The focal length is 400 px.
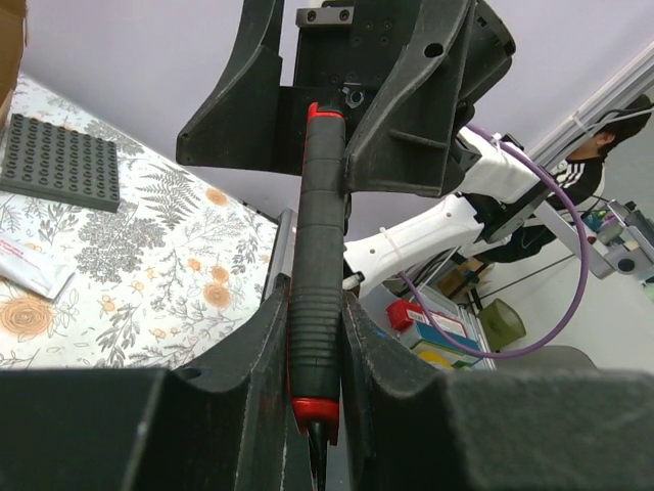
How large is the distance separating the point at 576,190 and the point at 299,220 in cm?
161.1

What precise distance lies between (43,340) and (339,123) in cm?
37.5

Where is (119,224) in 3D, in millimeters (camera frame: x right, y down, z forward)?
(-266, -33, 529)

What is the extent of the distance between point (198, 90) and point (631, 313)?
233.0 centimetres

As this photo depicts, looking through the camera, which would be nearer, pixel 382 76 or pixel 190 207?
pixel 382 76

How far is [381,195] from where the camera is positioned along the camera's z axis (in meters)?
0.787

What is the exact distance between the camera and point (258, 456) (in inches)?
2.43

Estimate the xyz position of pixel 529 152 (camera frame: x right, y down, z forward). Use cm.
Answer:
(36.7, -16.7, 69.2)

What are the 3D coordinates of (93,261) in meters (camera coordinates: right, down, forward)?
(-0.266, 0.014, 0.470)

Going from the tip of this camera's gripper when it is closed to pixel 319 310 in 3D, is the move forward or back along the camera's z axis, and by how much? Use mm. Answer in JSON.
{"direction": "back", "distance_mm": 32}

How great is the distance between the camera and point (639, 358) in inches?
75.47

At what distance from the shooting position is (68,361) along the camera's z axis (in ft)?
1.255

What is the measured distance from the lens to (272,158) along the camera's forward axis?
0.236 meters

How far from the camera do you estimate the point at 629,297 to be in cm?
205.6

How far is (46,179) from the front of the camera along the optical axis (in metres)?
0.478

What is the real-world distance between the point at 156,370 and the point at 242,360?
4.9cm

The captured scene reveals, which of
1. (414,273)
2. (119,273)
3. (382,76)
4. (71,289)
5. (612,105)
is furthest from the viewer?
(414,273)

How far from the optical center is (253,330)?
99 millimetres

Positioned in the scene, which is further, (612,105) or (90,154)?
(612,105)

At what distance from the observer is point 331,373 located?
0.110m

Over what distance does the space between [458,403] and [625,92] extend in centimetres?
77.6

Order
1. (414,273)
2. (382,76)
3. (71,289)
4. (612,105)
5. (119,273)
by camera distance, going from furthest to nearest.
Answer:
(414,273) → (612,105) → (119,273) → (71,289) → (382,76)

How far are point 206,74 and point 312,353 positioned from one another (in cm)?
64.6

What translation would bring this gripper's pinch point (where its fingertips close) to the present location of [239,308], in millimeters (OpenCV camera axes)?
(-110, 65, 412)

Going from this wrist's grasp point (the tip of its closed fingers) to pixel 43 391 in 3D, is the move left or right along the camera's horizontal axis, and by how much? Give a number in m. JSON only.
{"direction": "left", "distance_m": 0.021}

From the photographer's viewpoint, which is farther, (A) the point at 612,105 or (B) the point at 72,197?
(A) the point at 612,105

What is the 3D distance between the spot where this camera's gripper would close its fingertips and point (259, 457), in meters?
0.088
